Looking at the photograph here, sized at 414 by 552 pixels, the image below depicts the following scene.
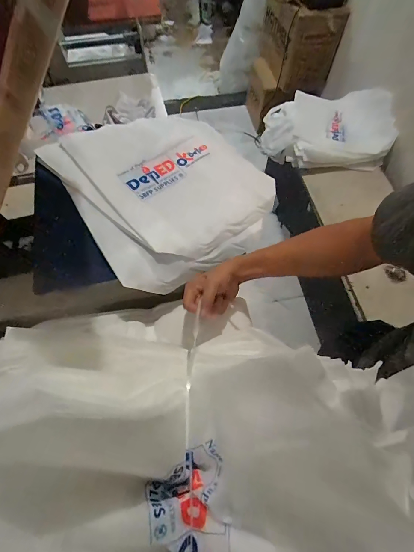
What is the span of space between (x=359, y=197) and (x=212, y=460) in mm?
1265

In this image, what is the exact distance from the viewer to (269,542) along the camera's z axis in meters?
0.258

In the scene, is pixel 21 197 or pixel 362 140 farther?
pixel 362 140

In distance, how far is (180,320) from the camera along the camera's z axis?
568 mm

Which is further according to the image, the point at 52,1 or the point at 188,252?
the point at 188,252

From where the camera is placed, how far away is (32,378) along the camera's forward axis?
0.282 meters

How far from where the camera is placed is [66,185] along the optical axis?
0.604m

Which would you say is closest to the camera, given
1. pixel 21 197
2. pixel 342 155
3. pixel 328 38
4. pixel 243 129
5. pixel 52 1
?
pixel 52 1

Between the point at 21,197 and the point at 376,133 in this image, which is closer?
the point at 21,197

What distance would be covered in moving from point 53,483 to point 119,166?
0.572 m

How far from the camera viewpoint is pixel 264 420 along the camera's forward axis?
0.741 feet

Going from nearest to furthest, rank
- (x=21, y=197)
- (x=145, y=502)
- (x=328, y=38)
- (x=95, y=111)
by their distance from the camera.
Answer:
(x=145, y=502) → (x=21, y=197) → (x=95, y=111) → (x=328, y=38)

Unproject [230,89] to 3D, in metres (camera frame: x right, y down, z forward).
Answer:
(0.182, -1.429, 2.144)

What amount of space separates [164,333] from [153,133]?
50.3cm

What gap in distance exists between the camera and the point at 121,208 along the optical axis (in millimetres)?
572

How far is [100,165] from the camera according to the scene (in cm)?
61.1

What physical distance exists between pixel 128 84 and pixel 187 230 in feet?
2.445

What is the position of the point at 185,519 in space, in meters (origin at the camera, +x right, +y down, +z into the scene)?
(-0.021, 0.239, 0.275)

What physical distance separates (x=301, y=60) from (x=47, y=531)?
1.941m

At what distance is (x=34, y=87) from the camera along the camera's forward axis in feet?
0.754

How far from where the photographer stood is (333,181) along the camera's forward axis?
124.3 centimetres

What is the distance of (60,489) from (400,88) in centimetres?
178.1

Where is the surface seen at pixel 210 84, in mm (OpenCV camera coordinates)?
(24, -1429, 2095)
